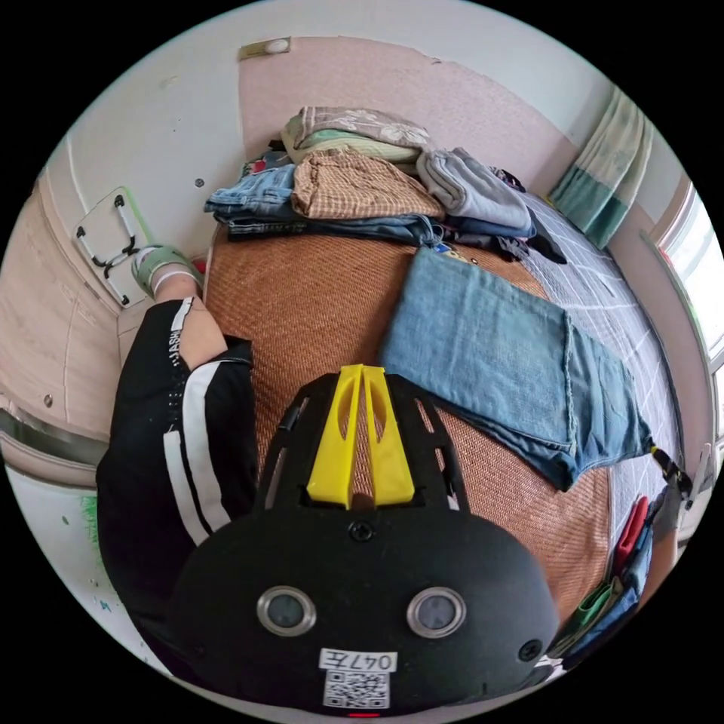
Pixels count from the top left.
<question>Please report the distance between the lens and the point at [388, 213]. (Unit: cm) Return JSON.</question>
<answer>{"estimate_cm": 37}</answer>
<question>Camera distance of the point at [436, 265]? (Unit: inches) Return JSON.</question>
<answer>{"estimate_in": 16}</answer>
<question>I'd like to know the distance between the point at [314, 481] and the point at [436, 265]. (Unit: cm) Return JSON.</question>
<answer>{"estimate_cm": 46}</answer>
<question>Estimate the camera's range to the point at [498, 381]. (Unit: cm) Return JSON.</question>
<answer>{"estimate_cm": 33}</answer>
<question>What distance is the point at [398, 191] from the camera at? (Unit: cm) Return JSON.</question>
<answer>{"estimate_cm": 40}</answer>
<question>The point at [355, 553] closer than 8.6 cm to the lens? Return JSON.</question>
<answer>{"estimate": true}</answer>
